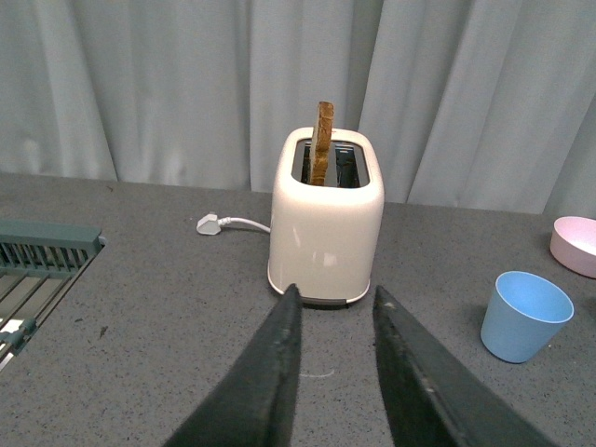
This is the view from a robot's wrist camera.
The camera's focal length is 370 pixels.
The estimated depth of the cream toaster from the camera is 405 millimeters.
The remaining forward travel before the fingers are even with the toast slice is 305 millimeters.
